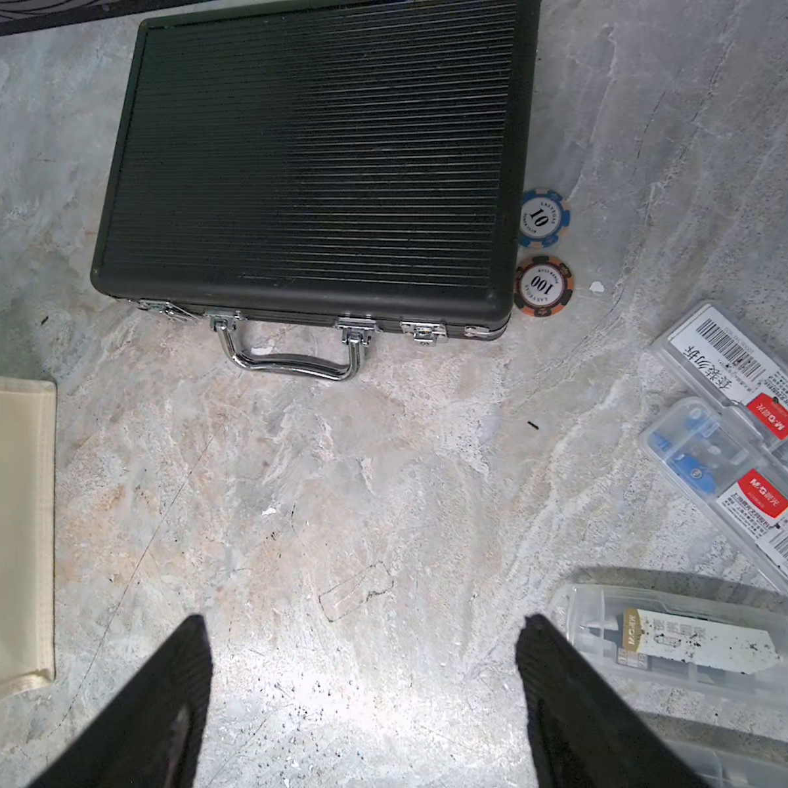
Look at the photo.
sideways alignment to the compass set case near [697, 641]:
right: 0.199 m
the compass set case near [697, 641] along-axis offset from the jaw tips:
0.108 m
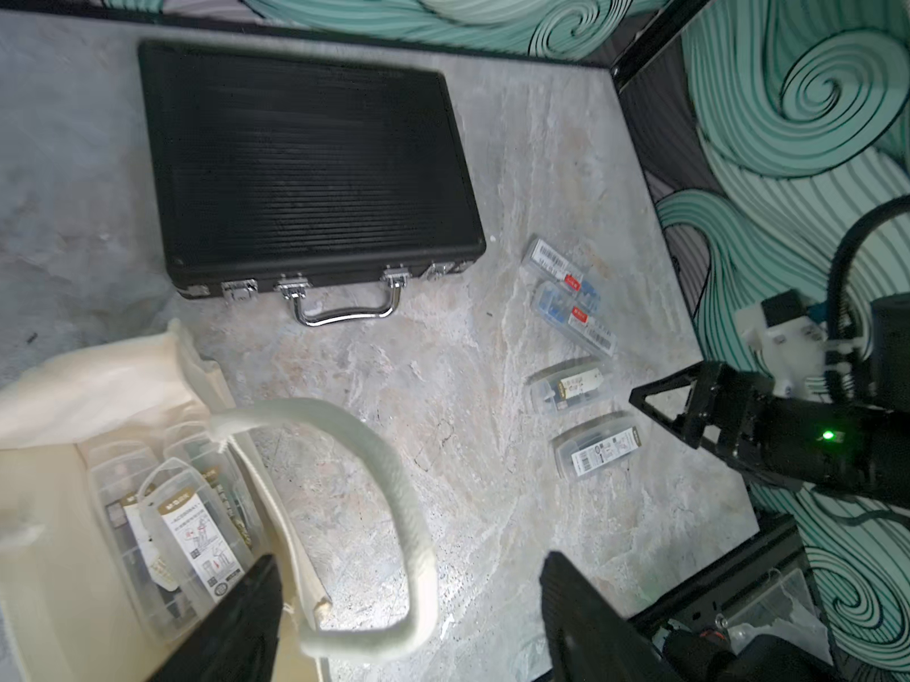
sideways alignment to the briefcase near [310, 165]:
left: 0.095 m
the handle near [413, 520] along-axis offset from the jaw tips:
0.028 m
